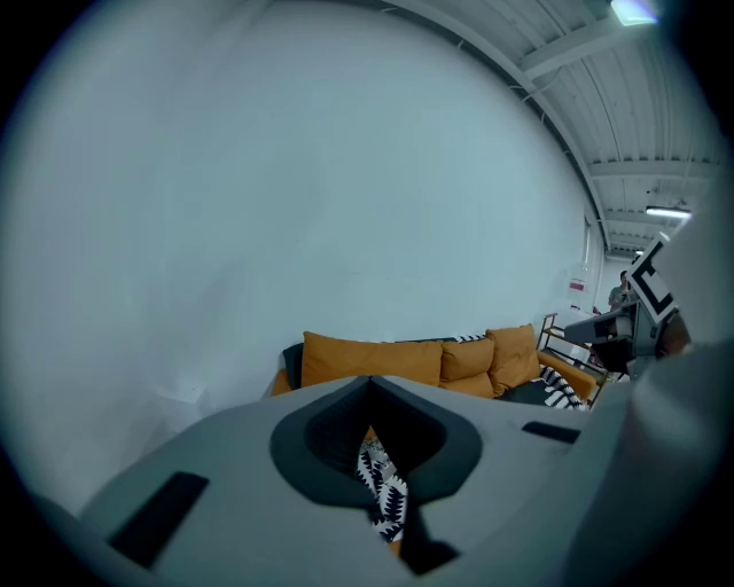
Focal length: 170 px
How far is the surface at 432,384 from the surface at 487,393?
40.7 cm
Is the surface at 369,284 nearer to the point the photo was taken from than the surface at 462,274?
yes
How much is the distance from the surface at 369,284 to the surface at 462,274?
46.8 cm
